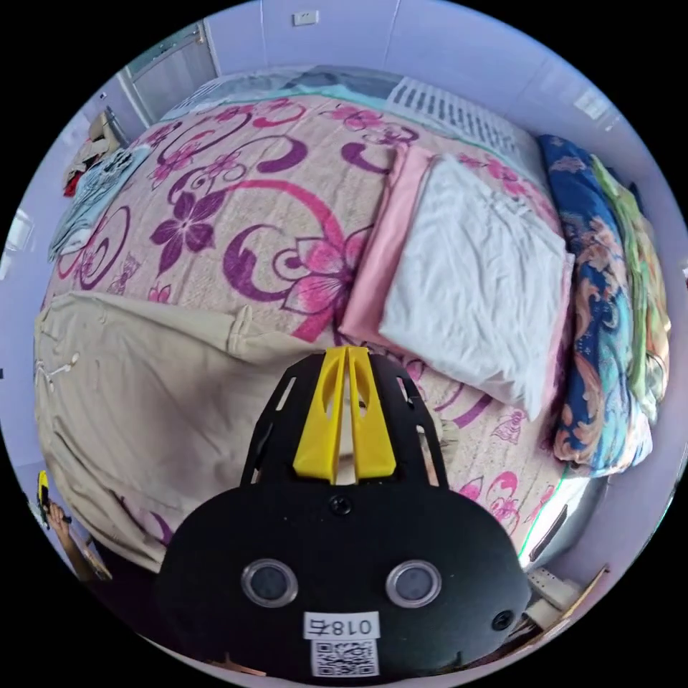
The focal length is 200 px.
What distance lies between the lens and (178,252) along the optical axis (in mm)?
196

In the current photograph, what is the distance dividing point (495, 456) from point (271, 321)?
33.9cm

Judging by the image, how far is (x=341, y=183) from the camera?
0.702 ft

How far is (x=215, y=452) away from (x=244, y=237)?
0.807 ft

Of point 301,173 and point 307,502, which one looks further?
point 301,173

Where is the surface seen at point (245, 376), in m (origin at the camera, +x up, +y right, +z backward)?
(-0.028, -0.102, -0.193)

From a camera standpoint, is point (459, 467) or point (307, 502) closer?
point (307, 502)

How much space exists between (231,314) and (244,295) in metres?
0.02

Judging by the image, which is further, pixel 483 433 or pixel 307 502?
pixel 483 433

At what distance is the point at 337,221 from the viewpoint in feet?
0.70

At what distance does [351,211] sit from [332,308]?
0.423 feet

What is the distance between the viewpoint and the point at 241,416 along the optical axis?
0.601 ft

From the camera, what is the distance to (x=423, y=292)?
0.18 m

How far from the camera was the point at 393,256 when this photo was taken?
7.90 inches

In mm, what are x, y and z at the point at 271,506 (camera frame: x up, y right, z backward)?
(-42, -20, -43)

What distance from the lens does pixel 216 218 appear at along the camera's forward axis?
19.9 cm

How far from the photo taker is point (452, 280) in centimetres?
19.1

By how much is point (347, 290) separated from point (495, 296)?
0.18 meters

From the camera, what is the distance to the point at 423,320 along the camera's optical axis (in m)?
0.17

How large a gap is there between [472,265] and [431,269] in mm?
63

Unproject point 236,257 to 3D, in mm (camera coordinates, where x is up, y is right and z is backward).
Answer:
(105, -124, -200)
